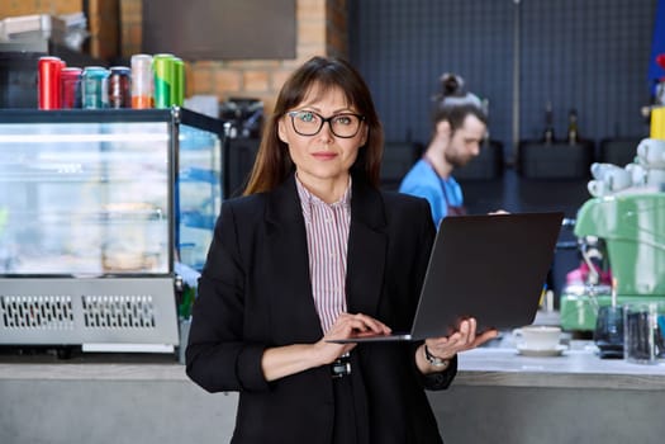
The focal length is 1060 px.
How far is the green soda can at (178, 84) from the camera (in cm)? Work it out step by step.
Opposite edges: (179, 58), (177, 106)
Actual size ≈ 11.9 cm
Apparent size = √((179 - 177)² + (106 - 58)²) = 48 px
Depth = focal length × actual size / apparent size = 1060 × 11.9 / 48 = 262.8 cm
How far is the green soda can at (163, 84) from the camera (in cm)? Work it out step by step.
Opposite edges: (163, 53), (160, 108)
Actual size ≈ 13.3 cm
Apparent size = √((163 - 160)² + (108 - 53)²) = 55 px
Depth = focal length × actual size / apparent size = 1060 × 13.3 / 55 = 256.3 cm
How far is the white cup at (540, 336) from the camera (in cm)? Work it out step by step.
Opposite edges: (513, 332), (562, 332)
Actual size ≈ 11.6 cm
Apparent size = 562 - 513 = 49 px
Depth = focal length × actual size / apparent size = 1060 × 11.6 / 49 = 250.9 cm
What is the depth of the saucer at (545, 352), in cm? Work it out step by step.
Opposite edges: (517, 352), (566, 349)
Actual size ≈ 11.6 cm
Apparent size = √((566 - 517)² + (352 - 349)²) = 49 px
Depth = focal length × actual size / apparent size = 1060 × 11.6 / 49 = 250.9 cm
